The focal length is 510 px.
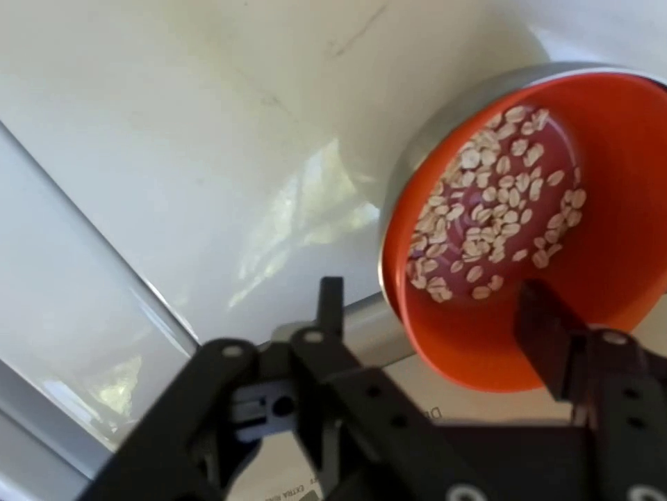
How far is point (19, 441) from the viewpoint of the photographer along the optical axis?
33.3 cm

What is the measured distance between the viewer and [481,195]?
0.212 meters

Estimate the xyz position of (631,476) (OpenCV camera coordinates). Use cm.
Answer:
(4.2, 3.2, 7.2)

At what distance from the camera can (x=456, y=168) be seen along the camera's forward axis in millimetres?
207

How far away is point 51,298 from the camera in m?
0.248

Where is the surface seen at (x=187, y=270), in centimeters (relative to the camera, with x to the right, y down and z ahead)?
(-7.0, 1.0, 24.6)

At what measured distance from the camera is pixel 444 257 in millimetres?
222

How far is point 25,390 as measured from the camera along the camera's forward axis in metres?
0.330

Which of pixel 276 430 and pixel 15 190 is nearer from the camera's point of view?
pixel 276 430

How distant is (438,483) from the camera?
0.071 meters

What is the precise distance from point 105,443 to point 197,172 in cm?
18.1

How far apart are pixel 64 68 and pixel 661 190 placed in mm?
227

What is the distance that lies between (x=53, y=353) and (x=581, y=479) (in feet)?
0.854

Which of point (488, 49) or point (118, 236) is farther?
point (118, 236)

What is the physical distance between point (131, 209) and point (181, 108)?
53 millimetres

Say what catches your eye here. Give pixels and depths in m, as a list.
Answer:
- small round orange plastic bowl (640,174): 0.190 m

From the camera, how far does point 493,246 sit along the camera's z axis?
223mm

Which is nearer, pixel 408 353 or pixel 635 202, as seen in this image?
pixel 635 202
